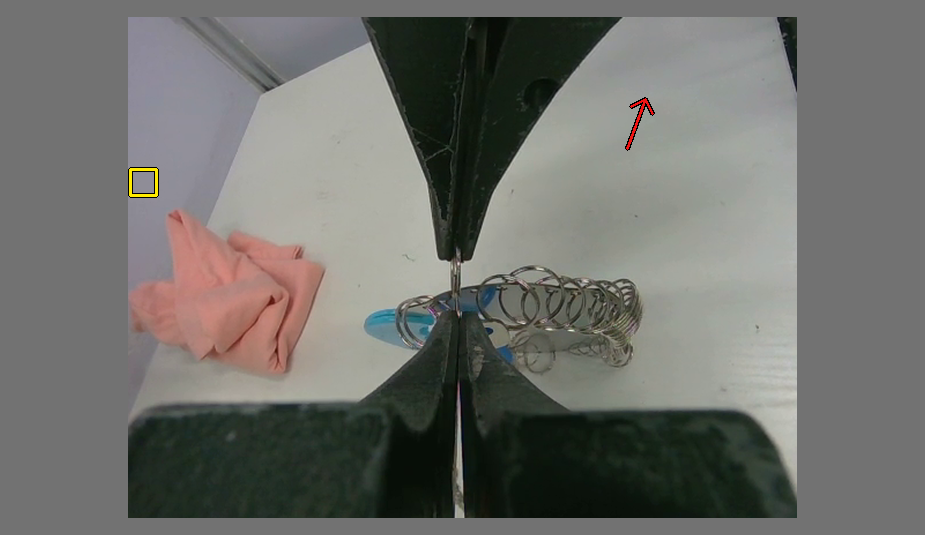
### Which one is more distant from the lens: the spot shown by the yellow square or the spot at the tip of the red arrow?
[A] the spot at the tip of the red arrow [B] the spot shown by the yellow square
[B] the spot shown by the yellow square

